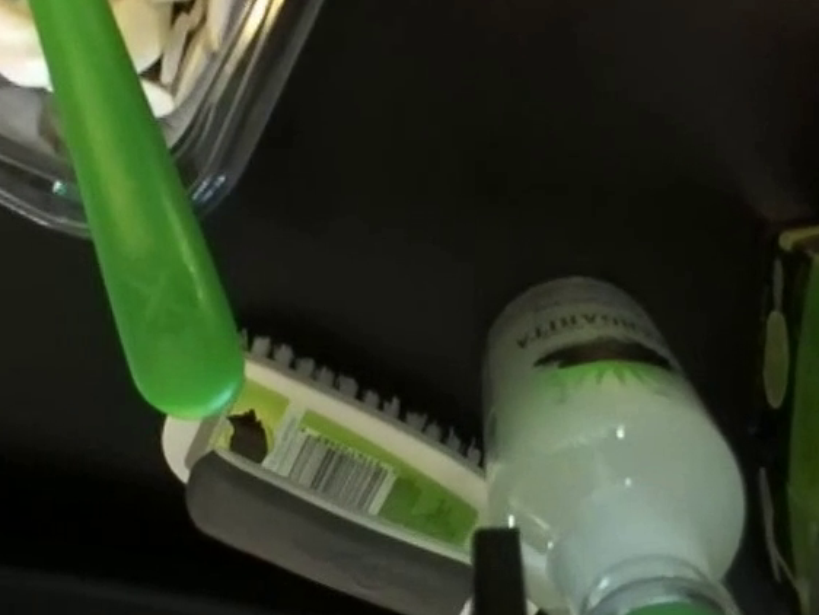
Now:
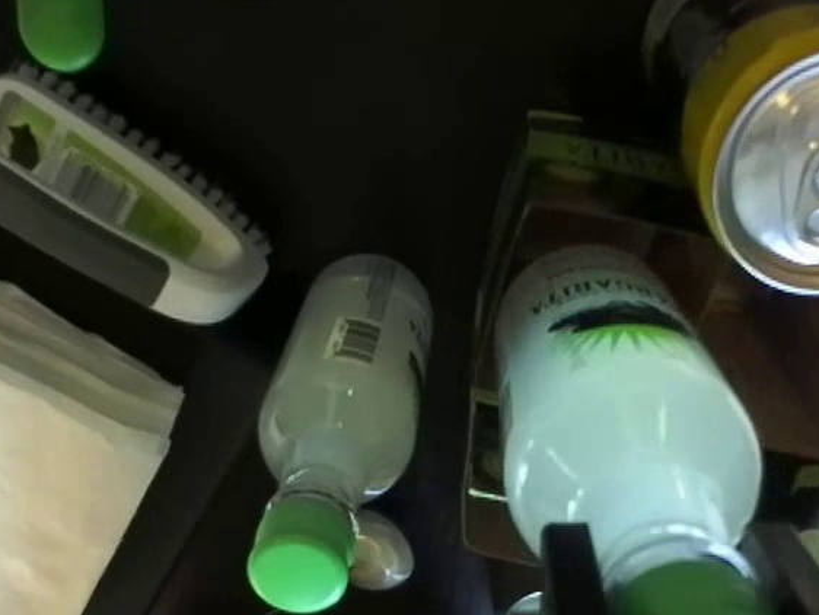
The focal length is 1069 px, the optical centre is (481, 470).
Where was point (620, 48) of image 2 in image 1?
out of view
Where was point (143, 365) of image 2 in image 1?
out of view
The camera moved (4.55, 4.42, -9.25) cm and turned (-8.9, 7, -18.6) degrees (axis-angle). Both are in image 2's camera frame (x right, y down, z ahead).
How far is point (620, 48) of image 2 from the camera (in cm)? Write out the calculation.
In image 1: out of view, so can't triangulate
Estimated depth ≈ 35.7 cm
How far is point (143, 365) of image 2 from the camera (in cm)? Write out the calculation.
In image 1: out of view, so can't triangulate
Estimated depth ≈ 38.2 cm
